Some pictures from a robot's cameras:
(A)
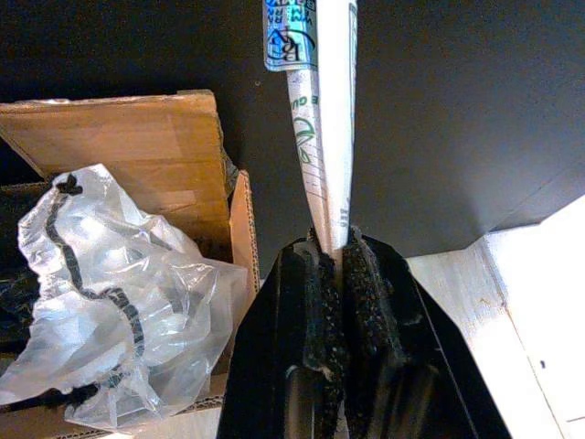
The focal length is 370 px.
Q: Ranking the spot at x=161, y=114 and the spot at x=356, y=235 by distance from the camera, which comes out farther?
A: the spot at x=161, y=114
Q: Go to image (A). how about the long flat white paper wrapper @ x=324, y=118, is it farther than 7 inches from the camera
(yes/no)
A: no
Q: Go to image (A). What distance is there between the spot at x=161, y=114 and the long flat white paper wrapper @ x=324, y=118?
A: ~8.1 inches
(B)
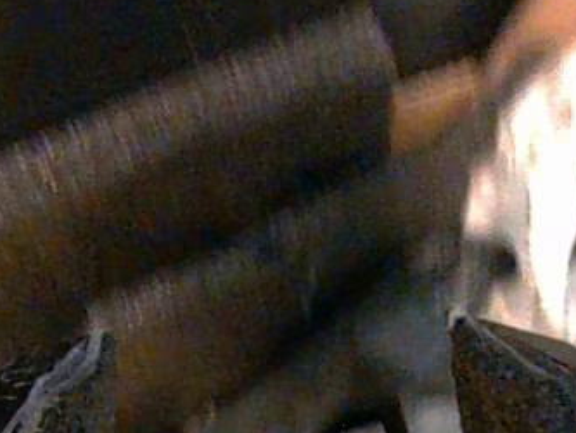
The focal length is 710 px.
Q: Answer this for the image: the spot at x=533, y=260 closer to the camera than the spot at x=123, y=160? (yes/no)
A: no
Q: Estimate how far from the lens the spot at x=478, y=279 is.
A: ~12.3 inches
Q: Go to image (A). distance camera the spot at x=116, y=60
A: ~8.8 inches
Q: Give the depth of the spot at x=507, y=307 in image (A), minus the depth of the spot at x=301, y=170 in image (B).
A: 16.8 inches
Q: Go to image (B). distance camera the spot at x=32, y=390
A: ~3.0 inches
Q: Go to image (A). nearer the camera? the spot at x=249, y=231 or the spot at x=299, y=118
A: the spot at x=299, y=118
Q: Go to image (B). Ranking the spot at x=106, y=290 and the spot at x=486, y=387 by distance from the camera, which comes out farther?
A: the spot at x=106, y=290
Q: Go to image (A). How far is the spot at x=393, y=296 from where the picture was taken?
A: ~2.7 inches
